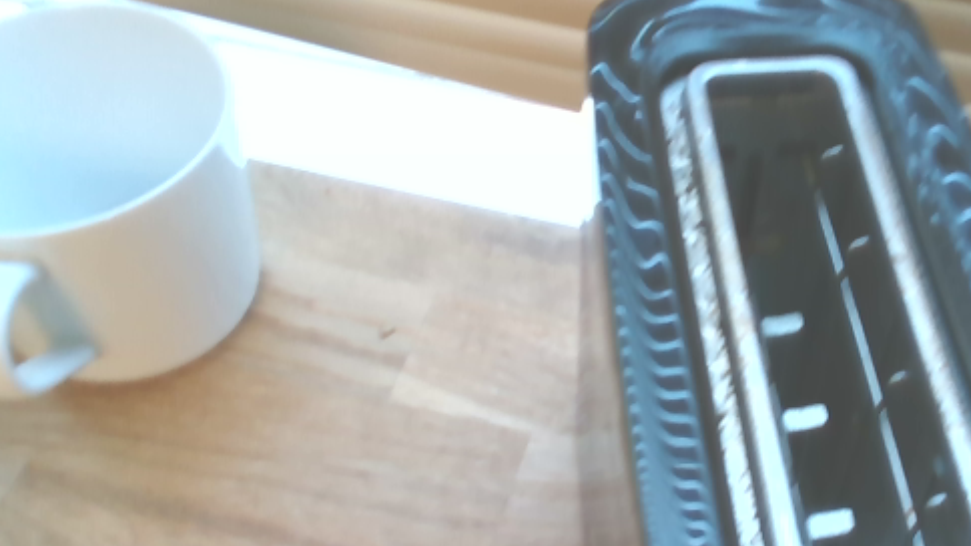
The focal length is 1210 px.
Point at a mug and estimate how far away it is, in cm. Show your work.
Pixel: (101, 274)
Edge pixels: (112, 5), (112, 380)
Apparent span = 380 - 5 = 375 px
Real span ≈ 12.8 cm
Depth = focal length * real span / apparent span = 1210 * 12.8 / 375 = 41.3 cm
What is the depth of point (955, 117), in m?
0.276
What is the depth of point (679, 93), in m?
0.281
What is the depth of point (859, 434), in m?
0.264
